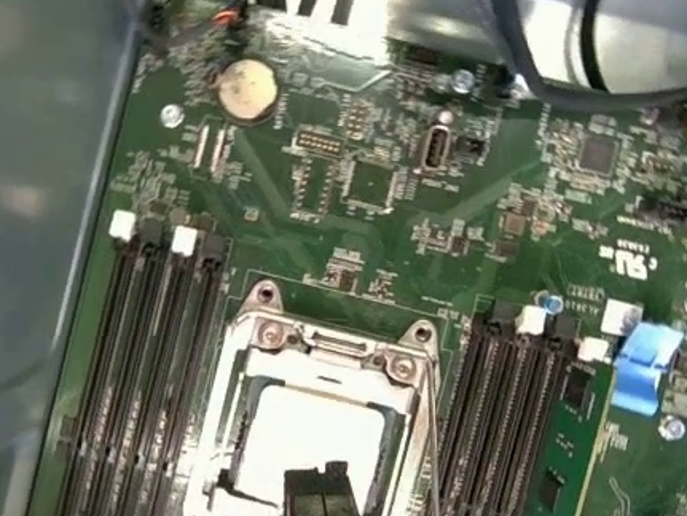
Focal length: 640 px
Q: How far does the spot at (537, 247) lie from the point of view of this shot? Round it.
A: I'd say 23 cm.
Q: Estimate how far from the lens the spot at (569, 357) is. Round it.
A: It's 22 cm away.
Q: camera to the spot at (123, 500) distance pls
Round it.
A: Around 21 cm.
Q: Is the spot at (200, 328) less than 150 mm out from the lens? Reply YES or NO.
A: NO.
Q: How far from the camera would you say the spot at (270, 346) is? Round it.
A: Roughly 21 cm from the viewpoint.
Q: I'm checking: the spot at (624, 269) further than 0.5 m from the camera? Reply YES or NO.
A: NO.
